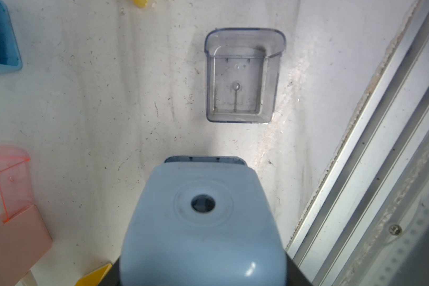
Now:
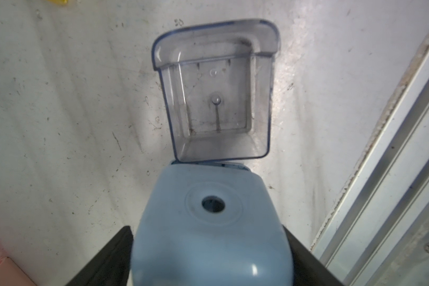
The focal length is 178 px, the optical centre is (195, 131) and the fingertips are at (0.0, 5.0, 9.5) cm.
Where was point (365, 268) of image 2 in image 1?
[343, 249]
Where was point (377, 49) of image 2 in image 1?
[349, 66]
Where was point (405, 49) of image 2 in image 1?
[367, 69]
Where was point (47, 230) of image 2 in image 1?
[78, 182]
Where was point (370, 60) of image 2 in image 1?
[345, 73]
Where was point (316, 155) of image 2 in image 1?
[306, 139]
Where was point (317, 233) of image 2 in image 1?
[305, 209]
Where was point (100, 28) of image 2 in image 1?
[163, 26]
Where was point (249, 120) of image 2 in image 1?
[259, 105]
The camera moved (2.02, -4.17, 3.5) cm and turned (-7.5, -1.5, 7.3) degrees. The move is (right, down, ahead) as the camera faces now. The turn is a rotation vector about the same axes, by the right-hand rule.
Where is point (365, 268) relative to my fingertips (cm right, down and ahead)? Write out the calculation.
Same point in image 1: (343, 249)
Lens distortion: small
Corrected for the turn = (343, 249) rotated by (7.5, 1.5, -7.3) degrees = (353, 202)
Parallax in y = 202 - 268 = -66 px
Pixels from centre = 202 - 131 = 71 px
Depth = (focal length · move down - pixels from centre · move ahead) / parallax = (178 · (-4.17) - 71 · 3.5) / (-66) = (-742.26 - 248.5) / (-66) = -990.76 / (-66) = 15.0 cm
Right of the camera ≈ 14.3 cm
Down from the camera ≈ 10.9 cm
From the fingertips = (right, down, depth) - fingertips = (14.3, 10.9, 15.0) - (0.0, 5.0, 9.5) = (14.3, 5.9, 5.5) cm
Between the fingers? no
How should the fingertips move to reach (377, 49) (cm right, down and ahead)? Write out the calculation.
Same point in image 1: (349, 66)
Lens distortion: small
Corrected for the turn = (349, 66) rotated by (7.5, 1.5, -7.3) degrees = (356, 14)
Parallax in y = 14 - 49 = -35 px
Pixels from centre = 14 - 131 = -117 px
Depth = (focal length · move down - pixels from centre · move ahead) / parallax = (178 · (-4.17) - (-117) · 3.5) / (-35) = (-742.26 - (-409.5)) / (-35) = -332.76 / (-35) = 9.5 cm
Right of the camera ≈ 9.7 cm
Down from the camera ≈ -4.1 cm
From the fingertips = (right, down, depth) - fingertips = (9.7, -4.1, 9.5) - (0.0, 5.0, 9.5) = (9.7, -9.1, 0.0) cm
Between the fingers? no
